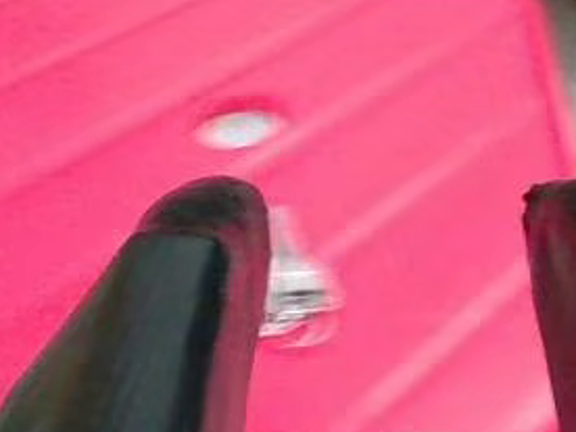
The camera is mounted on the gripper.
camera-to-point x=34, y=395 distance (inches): 2.5
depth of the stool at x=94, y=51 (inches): 13.9
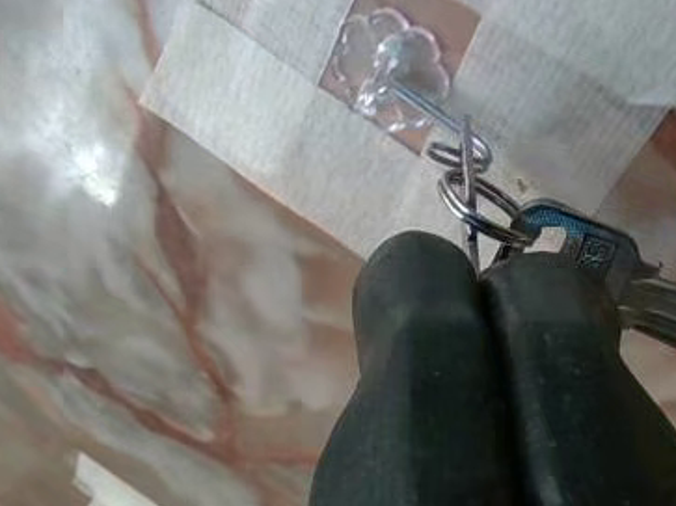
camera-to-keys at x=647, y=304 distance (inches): 4.9
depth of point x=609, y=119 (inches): 4.6
